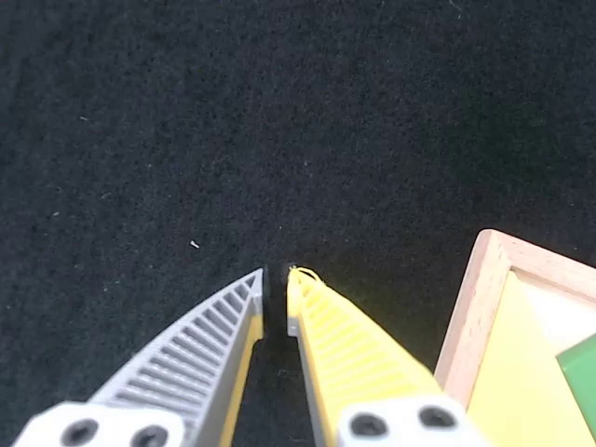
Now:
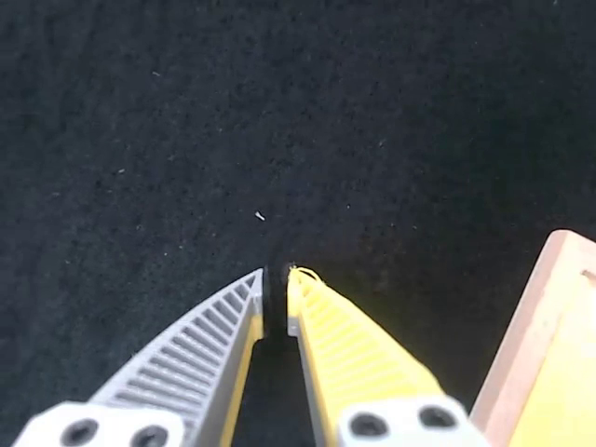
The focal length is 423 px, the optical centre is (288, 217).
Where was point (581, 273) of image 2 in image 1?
[509, 269]
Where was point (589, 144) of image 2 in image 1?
[508, 145]
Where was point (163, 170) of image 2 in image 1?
[97, 209]
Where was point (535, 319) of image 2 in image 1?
[468, 318]
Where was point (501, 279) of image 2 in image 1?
[435, 282]
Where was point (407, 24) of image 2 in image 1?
[321, 50]
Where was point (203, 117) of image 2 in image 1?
[132, 155]
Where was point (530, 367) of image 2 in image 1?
[469, 366]
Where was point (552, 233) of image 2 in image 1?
[480, 232]
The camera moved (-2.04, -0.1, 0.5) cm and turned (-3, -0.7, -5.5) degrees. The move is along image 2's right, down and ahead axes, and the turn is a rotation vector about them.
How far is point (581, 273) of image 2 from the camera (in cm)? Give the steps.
In image 1: (509, 269)
Lens distortion: small
Corrected for the turn = (509, 269) rotated by (3, 0.7, 5.5) degrees = (509, 268)
Parallax in x = 509 - 581 = -72 px
Pixels from centre = 509 - 288 = 221 px
Depth = (focal length * move right - pixels from centre * move ahead) / parallax = (423 * (-2.04) - 221 * 0.5) / (-72) = (-862.92 - 110.5) / (-72) = -973.42 / (-72) = 13.5 cm
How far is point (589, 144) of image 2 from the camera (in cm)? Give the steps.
In image 1: (508, 145)
Lens distortion: small
Corrected for the turn = (508, 145) rotated by (3, 0.7, 5.5) degrees = (524, 144)
Parallax in x = 524 - 589 = -65 px
Pixels from centre = 524 - 288 = 236 px
Depth = (focal length * move right - pixels from centre * move ahead) / parallax = (423 * (-2.04) - 236 * 0.5) / (-65) = (-862.92 - 118) / (-65) = -980.92 / (-65) = 15.1 cm
